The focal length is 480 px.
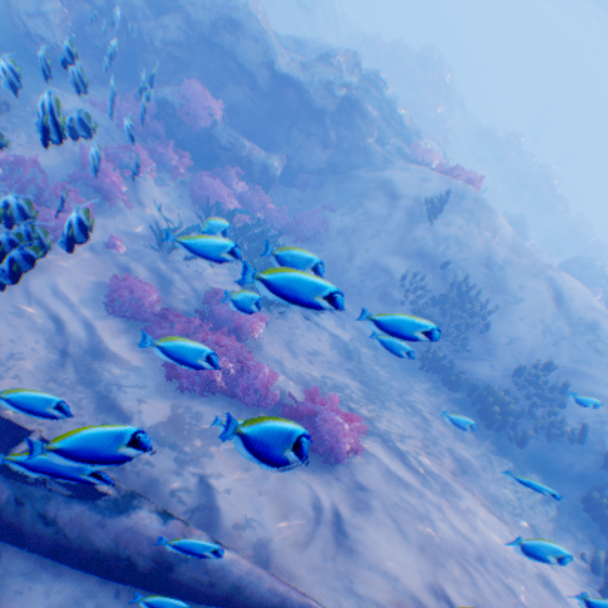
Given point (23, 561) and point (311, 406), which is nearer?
point (23, 561)

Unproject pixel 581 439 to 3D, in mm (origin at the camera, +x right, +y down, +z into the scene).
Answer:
(6126, 3078, 10866)

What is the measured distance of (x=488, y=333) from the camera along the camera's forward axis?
43.9 ft

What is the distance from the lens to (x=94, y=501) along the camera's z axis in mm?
4989

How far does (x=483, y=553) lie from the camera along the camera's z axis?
7072mm

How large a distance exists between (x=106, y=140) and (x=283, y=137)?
5.73m

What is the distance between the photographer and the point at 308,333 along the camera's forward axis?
11.5 meters

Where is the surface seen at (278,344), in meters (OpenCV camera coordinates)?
(-0.61, 0.95, 10.66)

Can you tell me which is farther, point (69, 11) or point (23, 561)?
point (69, 11)

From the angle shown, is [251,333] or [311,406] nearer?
[311,406]

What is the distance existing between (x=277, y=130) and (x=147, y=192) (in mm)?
5519

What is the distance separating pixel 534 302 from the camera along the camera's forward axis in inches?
538

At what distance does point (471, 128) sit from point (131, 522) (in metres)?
37.1

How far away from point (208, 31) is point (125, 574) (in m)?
14.9

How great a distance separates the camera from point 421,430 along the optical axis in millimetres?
9612

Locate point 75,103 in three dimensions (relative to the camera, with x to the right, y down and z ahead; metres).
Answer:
(-6.01, -5.13, 12.62)

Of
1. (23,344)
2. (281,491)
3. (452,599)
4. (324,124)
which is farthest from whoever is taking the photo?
(324,124)

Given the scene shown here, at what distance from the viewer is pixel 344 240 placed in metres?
15.0

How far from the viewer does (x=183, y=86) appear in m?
14.2

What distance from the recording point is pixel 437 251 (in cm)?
1448

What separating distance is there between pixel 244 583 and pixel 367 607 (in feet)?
4.88

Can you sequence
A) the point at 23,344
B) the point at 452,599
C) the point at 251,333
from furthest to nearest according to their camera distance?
the point at 251,333, the point at 23,344, the point at 452,599

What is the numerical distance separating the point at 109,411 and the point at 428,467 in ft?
18.5
